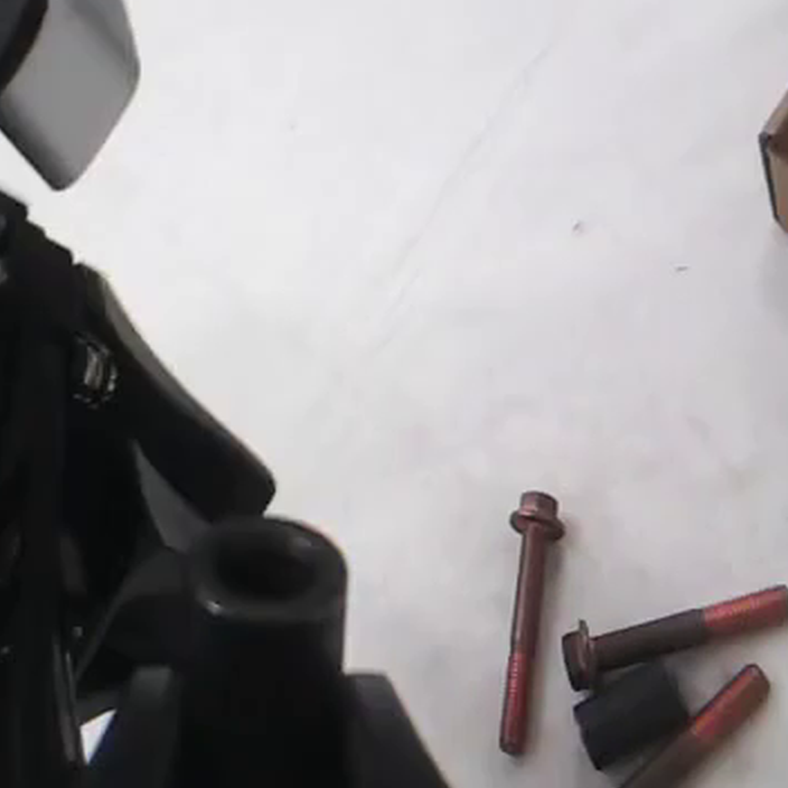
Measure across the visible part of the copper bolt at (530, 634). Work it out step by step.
True size ≈ 8.6 cm
Edges: (525, 749), (538, 494)
Size in the image = √((538 - 525)² + (749 - 494)²) = 255 px
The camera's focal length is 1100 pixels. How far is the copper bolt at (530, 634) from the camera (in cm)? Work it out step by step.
Distance = focal length · true size / size in the image = 1100 · 8.6 / 255 = 37.1 cm
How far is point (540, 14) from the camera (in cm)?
51.2
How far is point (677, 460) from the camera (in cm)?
37.8
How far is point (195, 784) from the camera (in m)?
0.105
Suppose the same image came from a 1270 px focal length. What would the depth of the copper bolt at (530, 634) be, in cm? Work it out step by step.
Distance = focal length · true size / size in the image = 1270 · 8.6 / 255 = 42.8 cm
